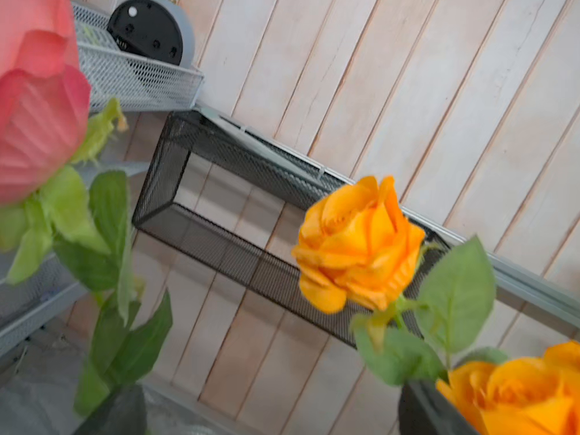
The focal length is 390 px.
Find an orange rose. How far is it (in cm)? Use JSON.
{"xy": [356, 252], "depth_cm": 17.9}
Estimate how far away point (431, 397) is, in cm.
8.3
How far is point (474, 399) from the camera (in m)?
0.16
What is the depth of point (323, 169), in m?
0.49
